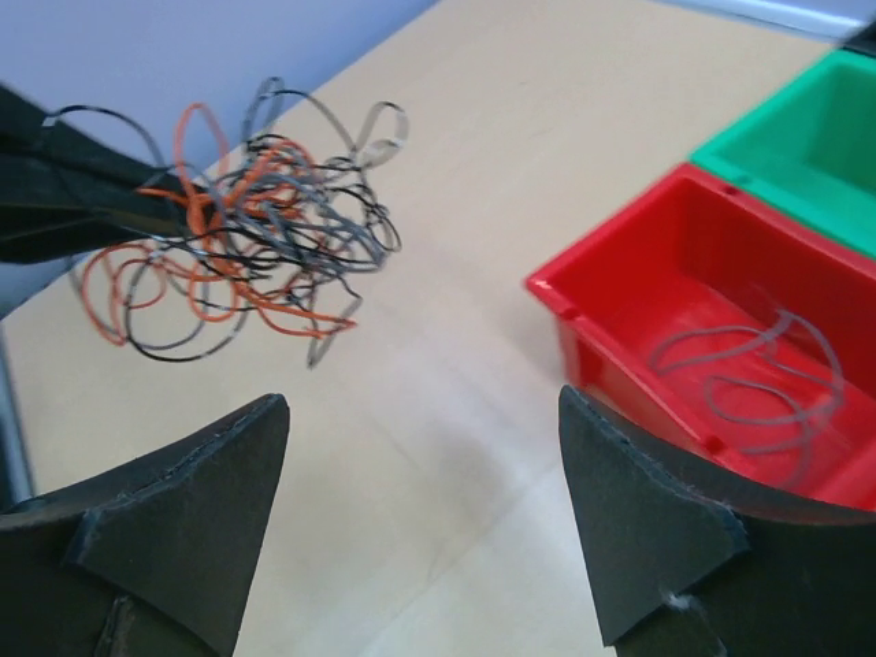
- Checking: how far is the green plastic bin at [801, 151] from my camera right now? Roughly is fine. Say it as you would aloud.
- Thirty-five centimetres
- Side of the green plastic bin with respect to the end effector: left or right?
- Right
